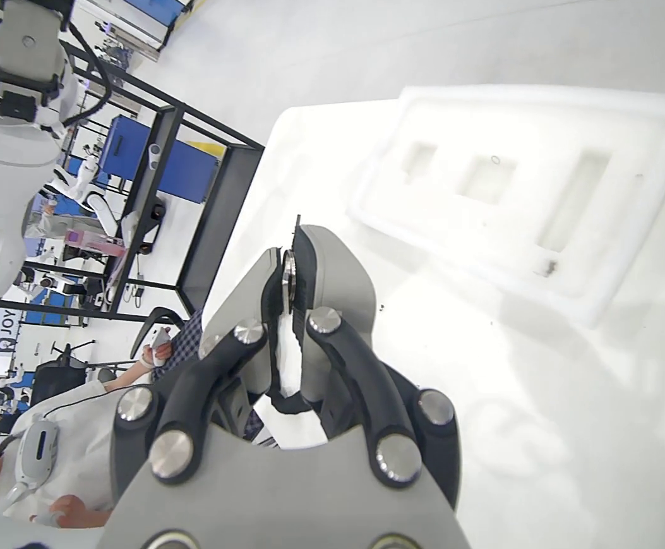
### What's the camera's distance to the point at column 429, row 12? Roughly is fine. Say it as you would aloud.
one hundred twenty centimetres

### What depth does the camera see the point at column 104, row 23 at? Roughly is fine. Say it as you would aloud.
three hundred seventy-nine centimetres

### At what distance from the camera does the point at column 485, row 290 appear? Roughly is fine. Say it as you would aloud.
thirty-six centimetres

### How far is the point at column 515, row 448 from me, looking through this camera? Roughly is fine. Say it as you would aloud.
thirty-two centimetres

### From this vantage point, how far off is the point at column 473, row 66? Roughly is fine. Say it as you would aloud.
one hundred five centimetres

